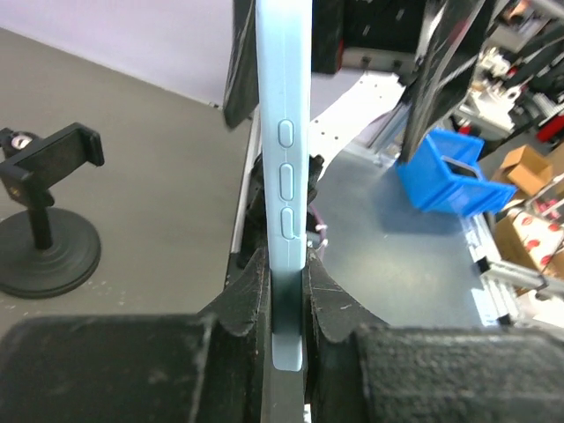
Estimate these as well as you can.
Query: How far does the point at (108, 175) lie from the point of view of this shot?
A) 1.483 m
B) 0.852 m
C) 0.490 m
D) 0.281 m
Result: C
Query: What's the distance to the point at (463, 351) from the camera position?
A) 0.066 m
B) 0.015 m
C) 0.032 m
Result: C
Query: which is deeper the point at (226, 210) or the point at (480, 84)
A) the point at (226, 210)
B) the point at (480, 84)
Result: B
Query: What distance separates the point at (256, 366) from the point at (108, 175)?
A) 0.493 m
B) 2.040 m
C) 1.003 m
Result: A
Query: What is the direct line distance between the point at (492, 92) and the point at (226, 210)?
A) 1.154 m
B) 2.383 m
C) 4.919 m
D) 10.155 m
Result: A
